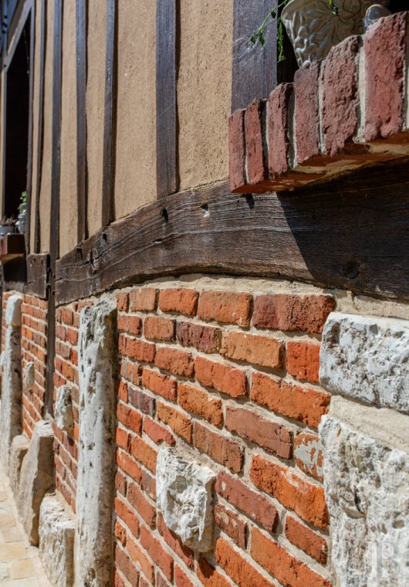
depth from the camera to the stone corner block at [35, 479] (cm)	328
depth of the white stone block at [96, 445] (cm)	259
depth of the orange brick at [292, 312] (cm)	185
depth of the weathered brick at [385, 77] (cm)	157
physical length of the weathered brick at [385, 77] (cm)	21
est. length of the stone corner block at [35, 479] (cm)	45
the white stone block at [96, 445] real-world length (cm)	82
